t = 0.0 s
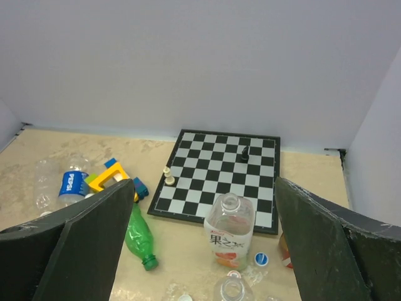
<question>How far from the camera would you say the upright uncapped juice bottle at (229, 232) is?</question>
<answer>0.408m</answer>
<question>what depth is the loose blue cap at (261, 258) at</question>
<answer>0.527m</answer>
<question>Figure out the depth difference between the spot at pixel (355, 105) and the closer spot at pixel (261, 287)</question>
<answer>0.123m</answer>
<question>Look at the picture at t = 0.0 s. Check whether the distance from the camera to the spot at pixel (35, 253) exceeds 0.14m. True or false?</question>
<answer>false</answer>
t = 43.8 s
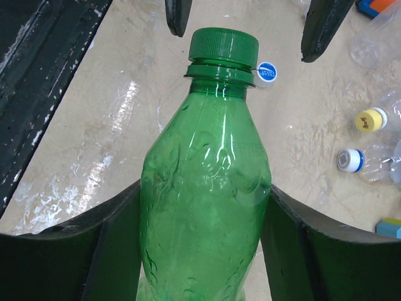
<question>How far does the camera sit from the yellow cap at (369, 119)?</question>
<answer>0.313m</answer>
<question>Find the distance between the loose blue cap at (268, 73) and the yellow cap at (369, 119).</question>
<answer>0.144m</answer>
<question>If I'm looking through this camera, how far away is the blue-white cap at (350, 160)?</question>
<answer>0.311m</answer>
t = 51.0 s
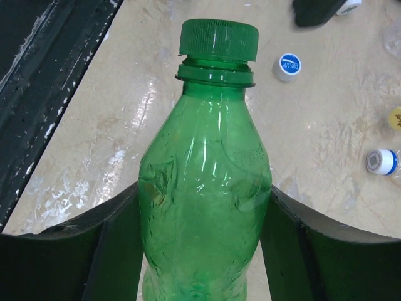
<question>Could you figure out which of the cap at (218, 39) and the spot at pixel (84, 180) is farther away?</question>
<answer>the spot at pixel (84, 180)</answer>
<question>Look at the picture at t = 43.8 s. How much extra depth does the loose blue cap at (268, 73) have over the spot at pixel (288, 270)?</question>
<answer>0.233m</answer>
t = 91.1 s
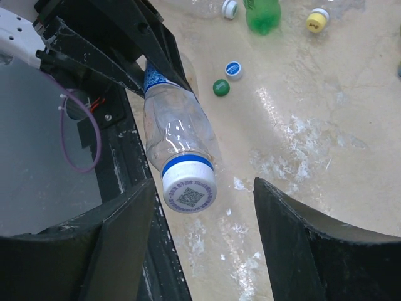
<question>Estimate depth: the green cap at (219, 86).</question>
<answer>0.440m</answer>
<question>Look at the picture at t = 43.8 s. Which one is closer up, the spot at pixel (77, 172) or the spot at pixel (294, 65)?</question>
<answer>the spot at pixel (77, 172)</answer>
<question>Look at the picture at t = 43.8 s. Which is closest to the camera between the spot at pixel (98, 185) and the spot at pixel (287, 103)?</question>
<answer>the spot at pixel (98, 185)</answer>
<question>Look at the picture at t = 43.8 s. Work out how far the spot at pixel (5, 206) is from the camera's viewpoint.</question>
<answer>0.244m</answer>
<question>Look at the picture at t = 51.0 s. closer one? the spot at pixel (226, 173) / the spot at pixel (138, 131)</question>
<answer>the spot at pixel (226, 173)</answer>
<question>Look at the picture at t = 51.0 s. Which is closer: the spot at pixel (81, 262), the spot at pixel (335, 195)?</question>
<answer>the spot at pixel (81, 262)</answer>
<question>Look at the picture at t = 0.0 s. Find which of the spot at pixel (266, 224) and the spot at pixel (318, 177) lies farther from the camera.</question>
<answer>the spot at pixel (318, 177)</answer>
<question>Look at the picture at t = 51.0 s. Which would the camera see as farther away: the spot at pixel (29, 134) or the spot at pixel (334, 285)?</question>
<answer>the spot at pixel (29, 134)</answer>
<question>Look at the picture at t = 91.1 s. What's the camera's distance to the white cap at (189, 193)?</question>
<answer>0.132m</answer>
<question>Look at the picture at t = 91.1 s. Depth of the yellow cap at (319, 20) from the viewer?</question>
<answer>0.381m</answer>
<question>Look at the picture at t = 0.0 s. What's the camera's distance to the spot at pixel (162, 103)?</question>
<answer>0.753m</answer>
